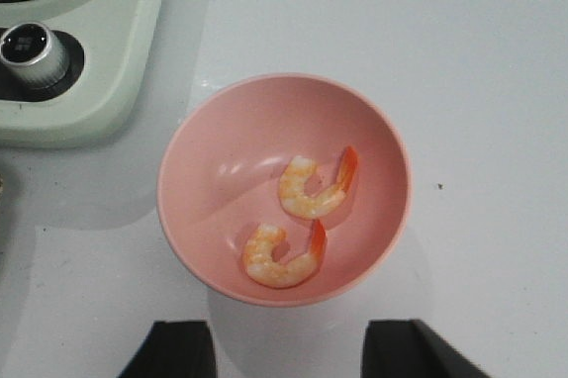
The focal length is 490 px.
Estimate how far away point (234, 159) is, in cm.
30.4
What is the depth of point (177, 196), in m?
0.271
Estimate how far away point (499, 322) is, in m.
0.286
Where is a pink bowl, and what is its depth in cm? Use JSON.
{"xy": [226, 158], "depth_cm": 30.0}
